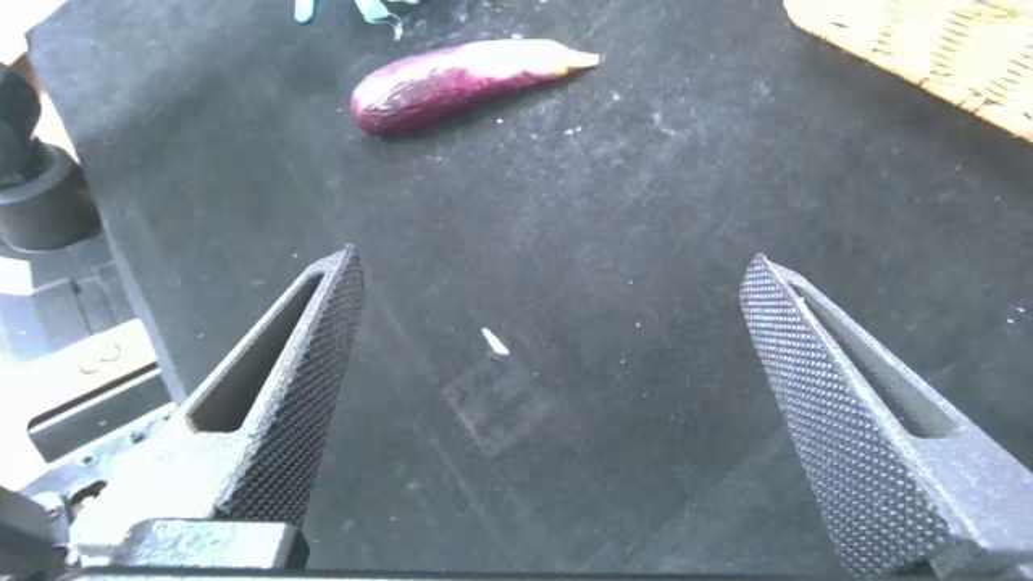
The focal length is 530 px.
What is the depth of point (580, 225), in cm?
32.1
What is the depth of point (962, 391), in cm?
23.5
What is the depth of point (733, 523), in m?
0.243
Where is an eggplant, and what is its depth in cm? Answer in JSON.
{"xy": [460, 81], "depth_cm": 35.0}
